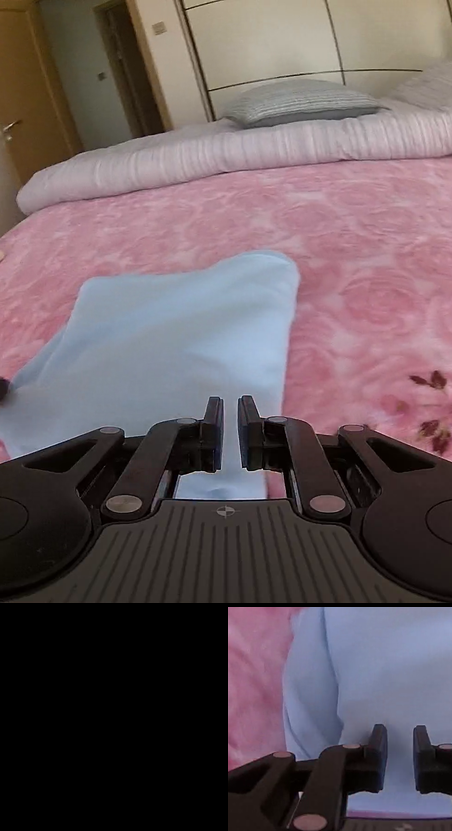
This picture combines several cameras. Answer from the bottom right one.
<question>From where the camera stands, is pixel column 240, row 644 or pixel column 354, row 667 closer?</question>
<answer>pixel column 354, row 667</answer>
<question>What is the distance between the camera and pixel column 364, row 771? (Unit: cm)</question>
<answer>10.1</answer>
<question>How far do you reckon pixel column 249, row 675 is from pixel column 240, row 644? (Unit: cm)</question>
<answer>3.5</answer>
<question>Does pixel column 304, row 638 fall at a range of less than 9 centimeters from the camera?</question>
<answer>nope</answer>
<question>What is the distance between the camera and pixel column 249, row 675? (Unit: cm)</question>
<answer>24.1</answer>
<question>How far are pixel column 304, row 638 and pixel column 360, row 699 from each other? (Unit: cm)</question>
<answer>6.6</answer>
